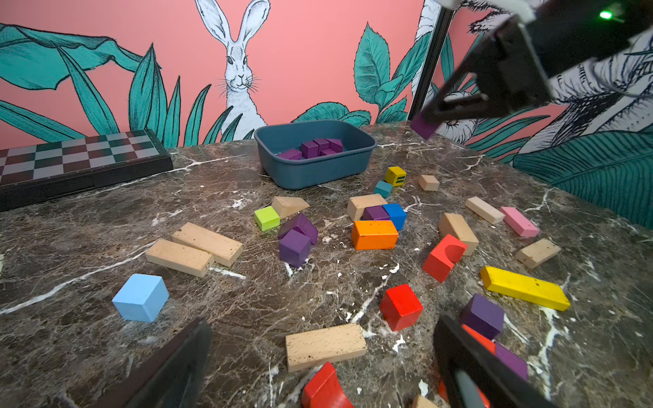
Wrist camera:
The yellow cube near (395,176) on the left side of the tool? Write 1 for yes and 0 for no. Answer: 0
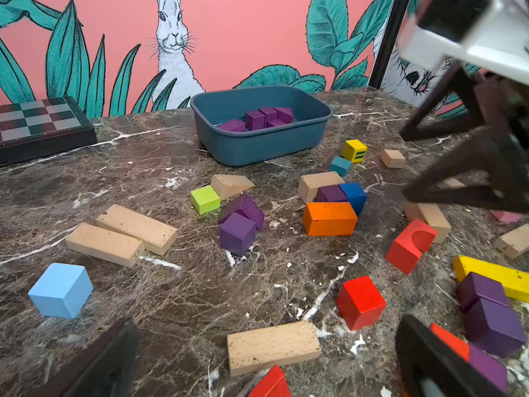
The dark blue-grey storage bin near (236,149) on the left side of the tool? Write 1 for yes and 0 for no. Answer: 1
